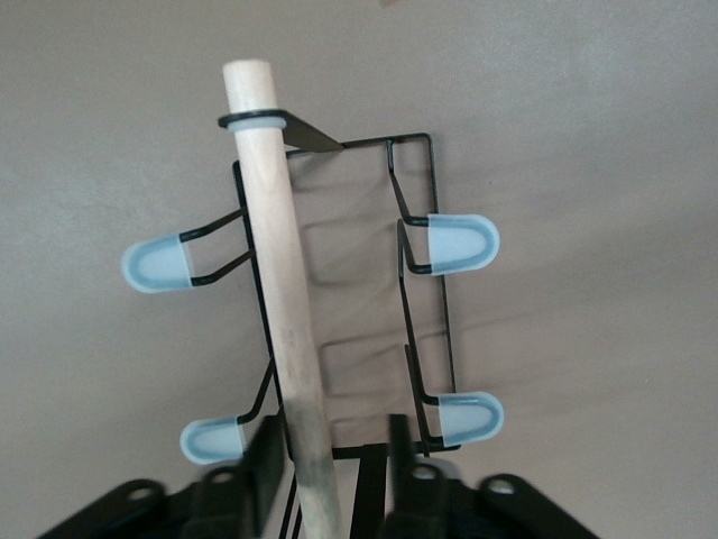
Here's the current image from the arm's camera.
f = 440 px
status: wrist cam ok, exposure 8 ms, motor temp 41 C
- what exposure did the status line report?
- The reported exposure is 8 ms.
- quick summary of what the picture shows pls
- A black wire rack with translucent light-blue tips on its prongs and a pale wooden rod through a loop at one end, against a plain grey surface.
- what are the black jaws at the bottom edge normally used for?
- They're gripper fingers, used for grasping and holding objects.
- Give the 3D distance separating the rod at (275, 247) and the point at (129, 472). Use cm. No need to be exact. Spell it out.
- thirty-four centimetres
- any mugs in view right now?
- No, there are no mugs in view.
